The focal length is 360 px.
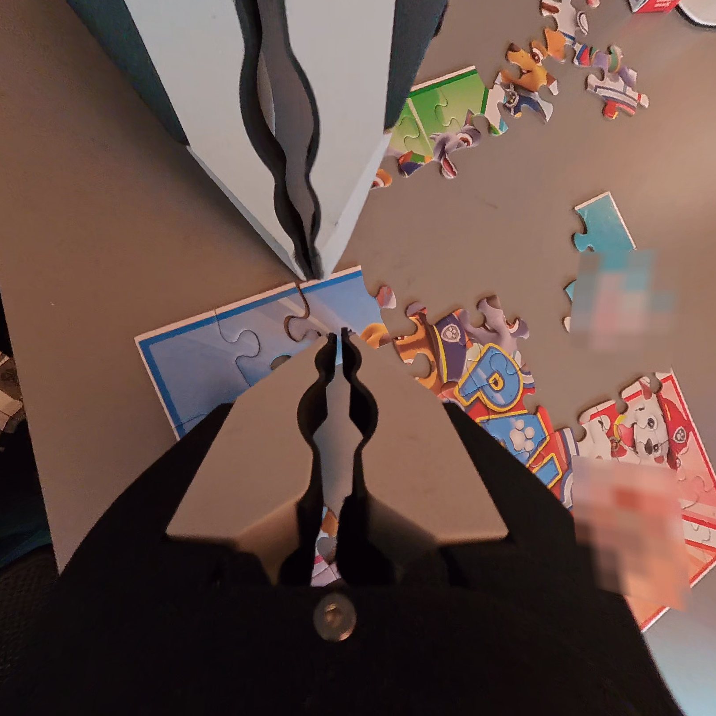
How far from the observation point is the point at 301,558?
14.0 centimetres

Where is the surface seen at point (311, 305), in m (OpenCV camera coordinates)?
(-0.021, -0.023, 0.158)

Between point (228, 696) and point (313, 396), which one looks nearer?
point (228, 696)

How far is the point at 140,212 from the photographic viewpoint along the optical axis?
0.140 metres

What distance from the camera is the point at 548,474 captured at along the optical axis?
0.614 feet

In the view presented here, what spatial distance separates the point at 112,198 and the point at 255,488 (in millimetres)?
135

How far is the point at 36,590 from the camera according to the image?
0.575ft

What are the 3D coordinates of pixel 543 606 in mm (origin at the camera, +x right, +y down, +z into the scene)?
(28, 38, 55)

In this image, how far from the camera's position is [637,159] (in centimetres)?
24.4

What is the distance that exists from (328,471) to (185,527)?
0.092 m

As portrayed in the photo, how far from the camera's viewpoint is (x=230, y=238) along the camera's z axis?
0.150m

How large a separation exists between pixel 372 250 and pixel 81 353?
0.420 ft

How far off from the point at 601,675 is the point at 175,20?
14.2 cm

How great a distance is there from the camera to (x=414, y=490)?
2.82 inches

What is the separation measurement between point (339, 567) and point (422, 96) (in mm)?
233

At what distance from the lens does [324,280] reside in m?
0.162

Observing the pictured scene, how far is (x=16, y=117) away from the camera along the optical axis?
129mm

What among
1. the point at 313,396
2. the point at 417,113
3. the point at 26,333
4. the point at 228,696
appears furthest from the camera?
the point at 417,113

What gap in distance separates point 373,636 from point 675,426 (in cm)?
25.5

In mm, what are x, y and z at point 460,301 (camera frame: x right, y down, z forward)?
(51, -28, 185)

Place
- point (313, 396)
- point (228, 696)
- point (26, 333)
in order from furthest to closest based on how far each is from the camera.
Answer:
point (26, 333) → point (313, 396) → point (228, 696)

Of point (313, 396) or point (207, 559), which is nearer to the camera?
point (207, 559)
